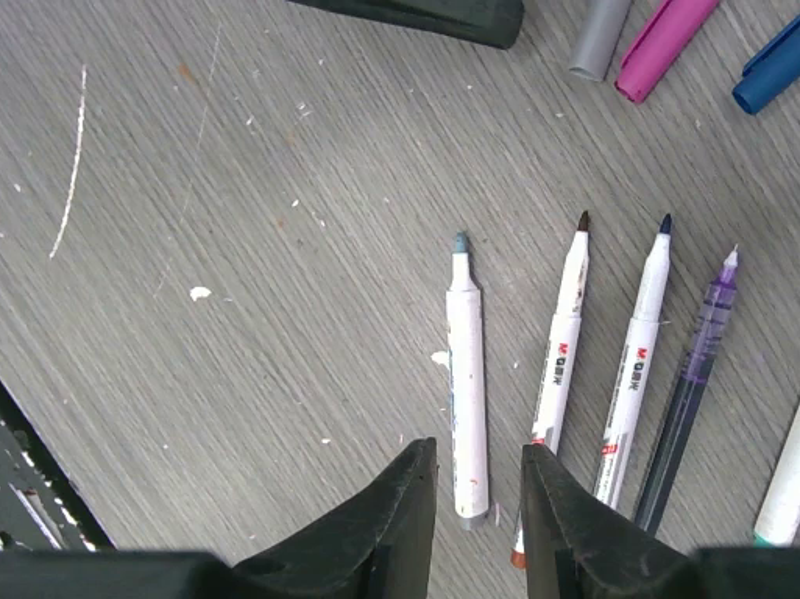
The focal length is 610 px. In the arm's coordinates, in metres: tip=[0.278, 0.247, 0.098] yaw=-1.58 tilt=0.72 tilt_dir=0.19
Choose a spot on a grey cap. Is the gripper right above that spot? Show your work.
Grey cap: at (596, 42)
Where the gripper would land: (519, 390)
Error right in the picture ≈ 0.026 m
Error up in the picture ≈ 0.117 m
Picture right, in the arm's axes = (cos(yaw), sin(yaw)) = (cos(-1.58), sin(-1.58)) = (-0.009, -1.000)
Picture up, in the arm's axes = (-sin(yaw), cos(yaw)) = (1.000, -0.009)
Move = error right × picture right + error up × picture up = 0.026 × (-0.009, -1.000) + 0.117 × (1.000, -0.009) = (0.117, -0.027) m
Target = tip + move = (0.278, 0.247) + (0.117, -0.027) = (0.395, 0.220) m
Distance to move = √(0.117² + (-0.027)²) = 0.120 m
Lined up (within 0.02 m)? 0.120 ≥ 0.02, so no
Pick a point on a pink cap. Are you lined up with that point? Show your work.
Pink cap: at (635, 77)
Where the gripper would land: (519, 390)
Error right in the picture ≈ 0.038 m
Error up in the picture ≈ 0.104 m
Picture right, in the arm's axes = (cos(yaw), sin(yaw)) = (cos(-1.58), sin(-1.58)) = (-0.009, -1.000)
Picture up, in the arm's axes = (-sin(yaw), cos(yaw)) = (1.000, -0.009)
Move = error right × picture right + error up × picture up = 0.038 × (-0.009, -1.000) + 0.104 × (1.000, -0.009) = (0.104, -0.039) m
Target = tip + move = (0.278, 0.247) + (0.104, -0.039) = (0.382, 0.208) m
Distance to move = √(0.104² + (-0.039)²) = 0.111 m
Lined up (within 0.02 m)? 0.111 ≥ 0.02, so no
